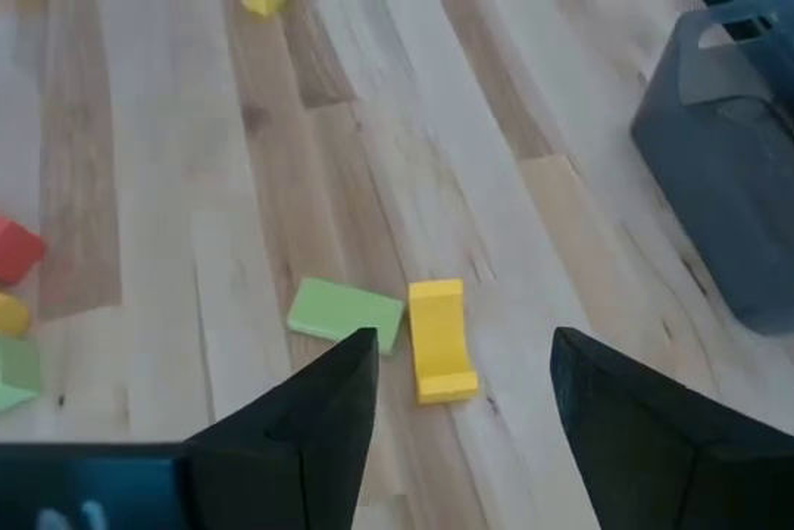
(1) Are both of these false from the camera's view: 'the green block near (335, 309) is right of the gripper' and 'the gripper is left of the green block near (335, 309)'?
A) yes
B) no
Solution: A) yes
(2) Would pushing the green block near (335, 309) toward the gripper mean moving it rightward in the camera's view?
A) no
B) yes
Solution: B) yes
